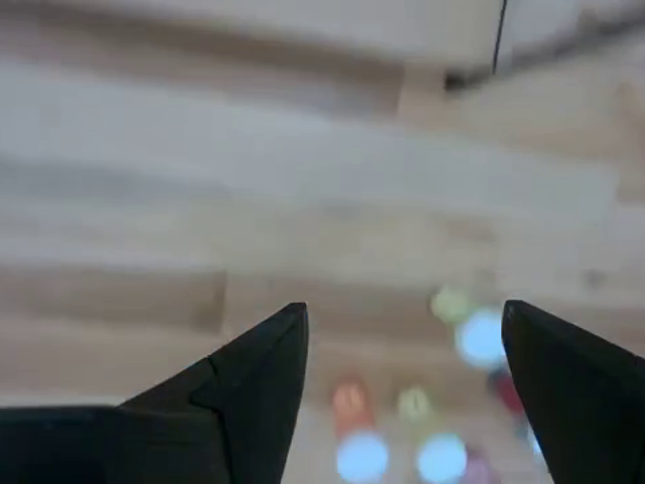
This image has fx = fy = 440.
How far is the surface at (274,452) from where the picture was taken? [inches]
Depth: 3.2 in.
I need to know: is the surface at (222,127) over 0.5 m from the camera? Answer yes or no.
no
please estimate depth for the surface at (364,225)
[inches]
Close to 10.2 in.
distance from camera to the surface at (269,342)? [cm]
Approximately 8.3 cm.
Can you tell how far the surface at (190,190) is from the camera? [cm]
Close to 25.1 cm.
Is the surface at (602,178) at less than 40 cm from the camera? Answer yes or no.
yes
